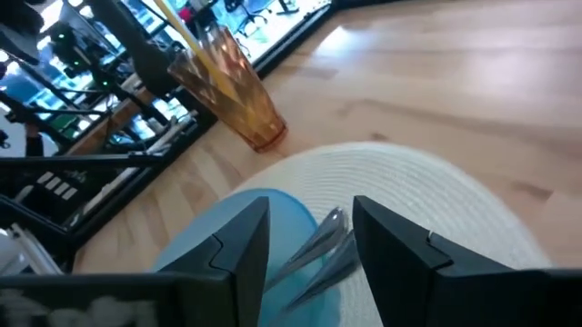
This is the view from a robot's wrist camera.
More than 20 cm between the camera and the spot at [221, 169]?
yes
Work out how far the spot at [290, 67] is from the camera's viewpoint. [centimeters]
The camera is separated from the spot at [290, 67] by 57.7 cm.
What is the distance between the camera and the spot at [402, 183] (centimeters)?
Looking through the camera, the spot at [402, 183] is about 25.6 cm away.
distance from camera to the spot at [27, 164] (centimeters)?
The z-distance from the camera to the spot at [27, 164] is 47.3 cm.
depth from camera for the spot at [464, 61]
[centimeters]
The depth at the spot at [464, 61] is 31.8 cm.
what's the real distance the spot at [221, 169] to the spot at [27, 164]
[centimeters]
Measured point to point, the spot at [221, 169] and the spot at [27, 164] are 32.0 cm apart.
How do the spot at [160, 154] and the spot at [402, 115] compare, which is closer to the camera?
Out of the spot at [160, 154] and the spot at [402, 115], closest to the camera is the spot at [402, 115].
